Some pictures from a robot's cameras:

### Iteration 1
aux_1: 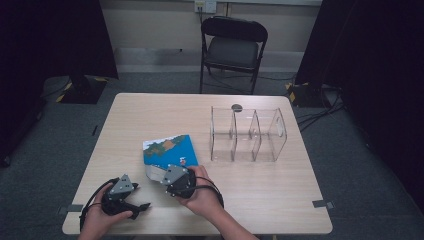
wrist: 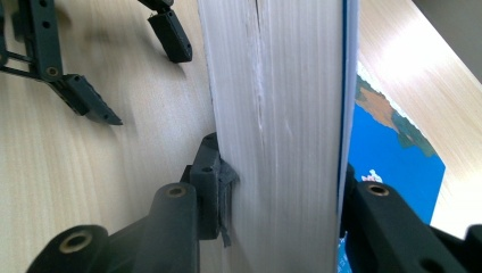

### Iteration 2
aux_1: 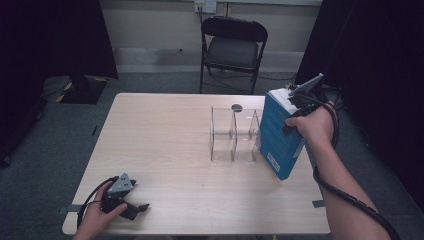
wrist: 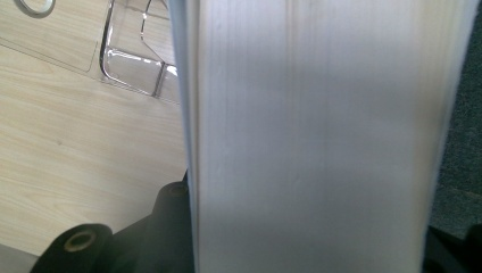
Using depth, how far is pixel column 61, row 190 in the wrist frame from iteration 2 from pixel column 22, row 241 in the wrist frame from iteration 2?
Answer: 8.7 centimeters
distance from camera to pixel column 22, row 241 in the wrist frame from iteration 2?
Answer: 32.3 centimeters
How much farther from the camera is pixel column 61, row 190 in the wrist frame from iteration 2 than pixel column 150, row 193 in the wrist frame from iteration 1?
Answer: 15.6 centimeters
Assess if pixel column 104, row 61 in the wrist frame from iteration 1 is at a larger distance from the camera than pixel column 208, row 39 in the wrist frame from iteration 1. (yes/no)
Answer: yes
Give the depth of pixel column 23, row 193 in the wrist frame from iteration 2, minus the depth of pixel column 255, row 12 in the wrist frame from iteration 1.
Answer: 25.3 centimeters
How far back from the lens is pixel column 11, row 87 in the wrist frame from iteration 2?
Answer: 32.2 centimeters
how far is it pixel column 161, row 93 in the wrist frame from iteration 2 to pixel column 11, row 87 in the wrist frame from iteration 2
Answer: 20.0 centimeters
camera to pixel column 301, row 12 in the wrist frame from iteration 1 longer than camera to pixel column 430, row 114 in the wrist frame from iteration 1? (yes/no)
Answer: no
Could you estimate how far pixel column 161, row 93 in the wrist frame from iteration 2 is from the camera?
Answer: 31.3 centimeters
